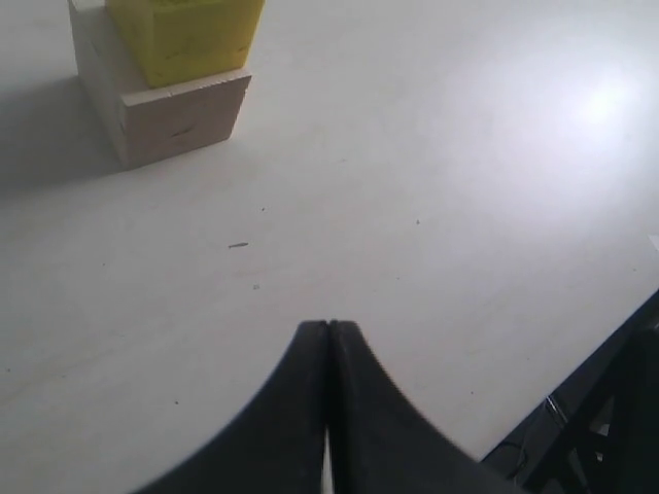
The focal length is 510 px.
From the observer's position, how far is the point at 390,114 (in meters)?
0.45

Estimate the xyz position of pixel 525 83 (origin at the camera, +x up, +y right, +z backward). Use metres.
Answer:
(0.146, 0.205, -0.530)

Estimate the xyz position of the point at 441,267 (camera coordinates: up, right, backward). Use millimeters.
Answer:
(-35, 92, -413)

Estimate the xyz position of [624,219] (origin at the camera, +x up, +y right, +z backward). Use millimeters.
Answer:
(4, 295, -509)

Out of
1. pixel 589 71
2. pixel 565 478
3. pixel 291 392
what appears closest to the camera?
pixel 291 392

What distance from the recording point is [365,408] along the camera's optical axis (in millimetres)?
80

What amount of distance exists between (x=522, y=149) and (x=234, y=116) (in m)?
0.29

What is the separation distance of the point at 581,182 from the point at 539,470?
12.12 inches

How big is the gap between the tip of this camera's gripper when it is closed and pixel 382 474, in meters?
0.06

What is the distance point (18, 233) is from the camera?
12.29 inches

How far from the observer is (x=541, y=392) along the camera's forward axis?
40.3 cm

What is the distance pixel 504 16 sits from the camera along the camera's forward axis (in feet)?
1.83

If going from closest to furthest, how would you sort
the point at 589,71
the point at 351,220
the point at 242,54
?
the point at 242,54, the point at 351,220, the point at 589,71

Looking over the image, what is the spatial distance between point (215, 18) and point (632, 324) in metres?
0.45

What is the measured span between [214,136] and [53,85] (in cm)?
11.3

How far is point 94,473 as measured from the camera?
0.28 meters

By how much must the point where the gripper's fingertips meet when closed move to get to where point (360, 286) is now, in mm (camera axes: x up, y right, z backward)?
(-15, 23, -261)

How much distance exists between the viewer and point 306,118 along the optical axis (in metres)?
0.42

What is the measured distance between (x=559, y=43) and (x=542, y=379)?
37.7 centimetres

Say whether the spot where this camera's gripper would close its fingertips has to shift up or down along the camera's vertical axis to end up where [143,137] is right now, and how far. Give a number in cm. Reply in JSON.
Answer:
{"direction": "up", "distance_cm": 8.6}

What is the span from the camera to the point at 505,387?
393 millimetres

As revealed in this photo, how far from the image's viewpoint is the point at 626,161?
54.2 centimetres

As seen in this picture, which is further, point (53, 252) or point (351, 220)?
point (351, 220)

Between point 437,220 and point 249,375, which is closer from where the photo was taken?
point 249,375

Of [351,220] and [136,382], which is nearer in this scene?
[136,382]

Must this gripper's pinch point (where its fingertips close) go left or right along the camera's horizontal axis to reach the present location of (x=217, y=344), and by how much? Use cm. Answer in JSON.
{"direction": "left", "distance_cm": 7.3}

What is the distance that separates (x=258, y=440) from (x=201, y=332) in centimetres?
27.2
